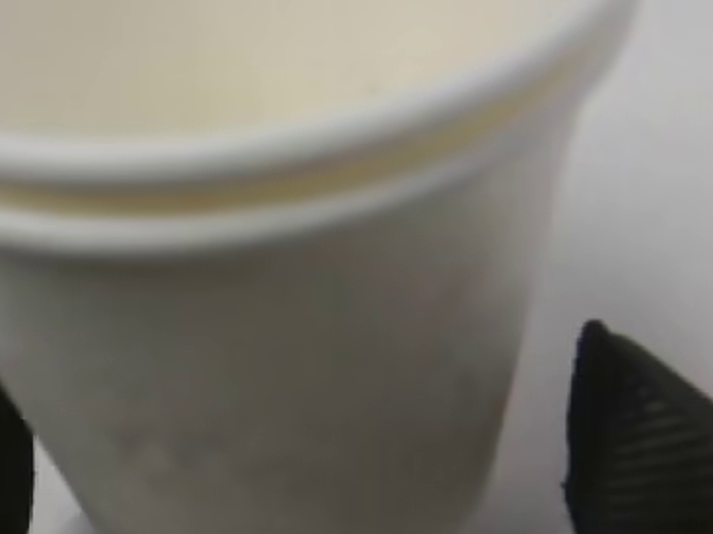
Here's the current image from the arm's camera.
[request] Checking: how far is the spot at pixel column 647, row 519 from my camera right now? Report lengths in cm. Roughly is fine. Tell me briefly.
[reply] It's about 10 cm away.
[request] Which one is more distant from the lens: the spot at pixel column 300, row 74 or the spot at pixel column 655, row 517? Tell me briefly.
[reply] The spot at pixel column 300, row 74 lies farther out.
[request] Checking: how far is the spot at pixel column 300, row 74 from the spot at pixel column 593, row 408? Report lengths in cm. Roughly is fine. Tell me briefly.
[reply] It comes to 6 cm.
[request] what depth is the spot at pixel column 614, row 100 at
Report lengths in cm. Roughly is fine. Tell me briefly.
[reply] Roughly 22 cm from the viewpoint.
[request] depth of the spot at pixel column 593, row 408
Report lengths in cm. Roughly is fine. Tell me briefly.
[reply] Somewhere near 11 cm.
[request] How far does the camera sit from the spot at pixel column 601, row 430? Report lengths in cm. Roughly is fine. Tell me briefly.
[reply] It's 11 cm away.
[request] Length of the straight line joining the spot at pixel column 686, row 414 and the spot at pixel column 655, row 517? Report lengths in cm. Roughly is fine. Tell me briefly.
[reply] Looks like 1 cm.
